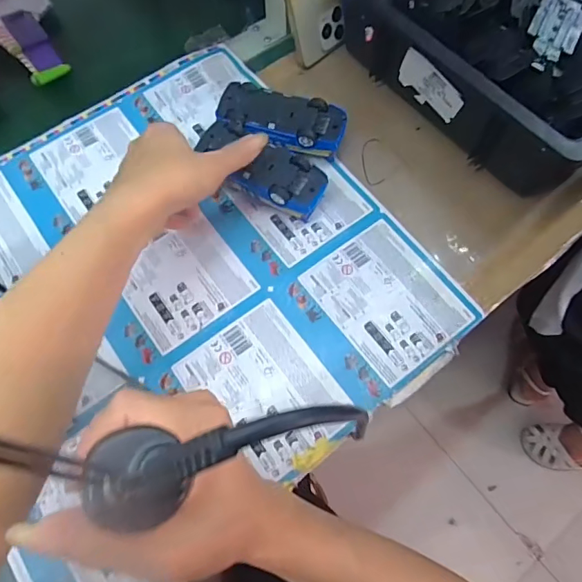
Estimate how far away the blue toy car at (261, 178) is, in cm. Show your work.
Edges: (199, 138), (323, 196)
Real span ≈ 13.5 cm
Span in pixels = √((323 − 199)² + (196 − 138)²) = 137 px
Focal length ≈ 450 px
Depth = focal length × real span ÷ span in pixels = 450 × 13.5 ÷ 137 = 44.3 cm
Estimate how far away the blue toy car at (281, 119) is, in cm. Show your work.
Edges: (218, 102), (344, 134)
Real span ≈ 13.6 cm
Span in pixels = √((344 − 218)² + (134 − 102)²) = 130 px
Depth = focal length × real span ÷ span in pixels = 450 × 13.6 ÷ 130 = 47.1 cm
